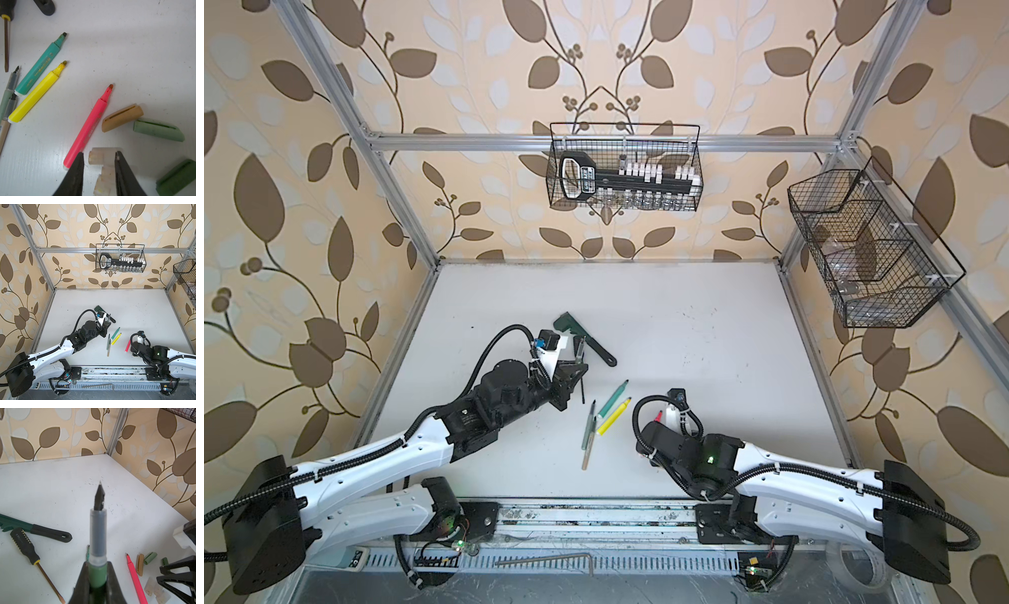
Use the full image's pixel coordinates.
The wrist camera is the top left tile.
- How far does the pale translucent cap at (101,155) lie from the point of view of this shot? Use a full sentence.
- The camera sees the pale translucent cap at (101,155) at a depth of 0.147 m.
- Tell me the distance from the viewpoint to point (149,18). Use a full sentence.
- The distance between the camera and point (149,18) comes out to 0.165 m.
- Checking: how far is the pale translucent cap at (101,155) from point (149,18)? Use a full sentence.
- distance from the pale translucent cap at (101,155) to point (149,18) is roughly 0.200 m
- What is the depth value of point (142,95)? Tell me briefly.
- The picture puts point (142,95) at a depth of 0.151 m.
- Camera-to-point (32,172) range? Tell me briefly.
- The range from the camera to point (32,172) is 0.163 m.
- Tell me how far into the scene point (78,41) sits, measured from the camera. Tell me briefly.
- Point (78,41) lies at roughly 0.181 m from the camera.
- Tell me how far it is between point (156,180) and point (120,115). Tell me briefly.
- As the crow flies, point (156,180) to point (120,115) is 0.084 m.
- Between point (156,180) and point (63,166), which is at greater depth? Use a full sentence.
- From the camera's viewpoint, the farther of point (156,180) and point (63,166) is point (63,166).
